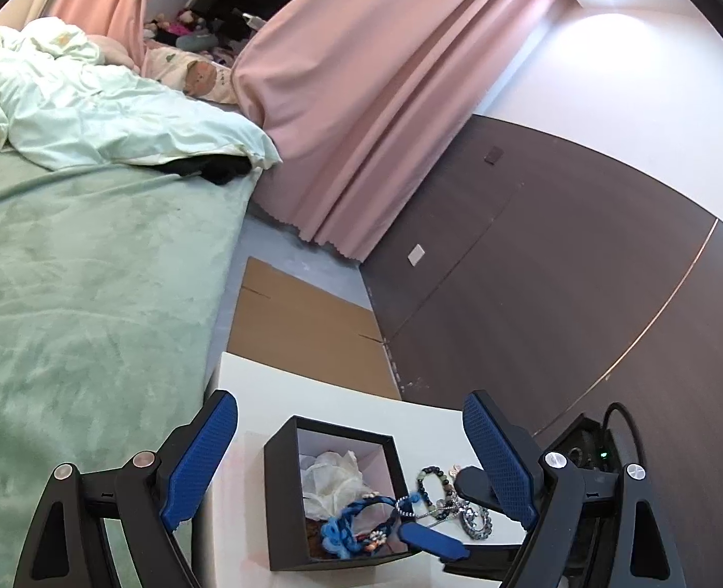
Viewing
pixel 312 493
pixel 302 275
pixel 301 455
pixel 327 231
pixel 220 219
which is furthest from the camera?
pixel 327 231

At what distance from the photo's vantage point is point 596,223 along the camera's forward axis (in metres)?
0.76

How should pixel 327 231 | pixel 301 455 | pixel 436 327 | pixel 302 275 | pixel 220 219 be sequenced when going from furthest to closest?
pixel 327 231 > pixel 302 275 > pixel 436 327 > pixel 220 219 > pixel 301 455

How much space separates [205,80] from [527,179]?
1.53 m

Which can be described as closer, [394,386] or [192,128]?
[192,128]

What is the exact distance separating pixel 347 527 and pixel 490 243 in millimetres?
1114

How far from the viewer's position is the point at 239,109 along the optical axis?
1212 millimetres

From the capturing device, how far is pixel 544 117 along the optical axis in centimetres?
109.8

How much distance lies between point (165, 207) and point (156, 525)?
0.50 m

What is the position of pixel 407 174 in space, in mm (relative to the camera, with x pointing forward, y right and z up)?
(1567, 244, 620)

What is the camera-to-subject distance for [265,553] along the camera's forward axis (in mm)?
167

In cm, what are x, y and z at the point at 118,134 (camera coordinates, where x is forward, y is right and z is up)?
(39.3, -42.9, 29.3)

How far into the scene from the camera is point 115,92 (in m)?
0.58

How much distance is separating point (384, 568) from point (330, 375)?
86.4 centimetres

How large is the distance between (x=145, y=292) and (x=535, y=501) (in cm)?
35.9

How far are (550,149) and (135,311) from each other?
134.4 cm

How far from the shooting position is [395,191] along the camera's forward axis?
63.69 inches

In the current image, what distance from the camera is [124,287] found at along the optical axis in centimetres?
26.8

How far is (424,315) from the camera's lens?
50.21 inches

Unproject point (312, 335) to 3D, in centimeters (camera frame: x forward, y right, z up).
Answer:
(117.1, -18.1, -15.3)

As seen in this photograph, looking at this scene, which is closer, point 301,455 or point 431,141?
point 301,455

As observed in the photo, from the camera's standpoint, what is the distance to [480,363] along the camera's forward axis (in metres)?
0.95
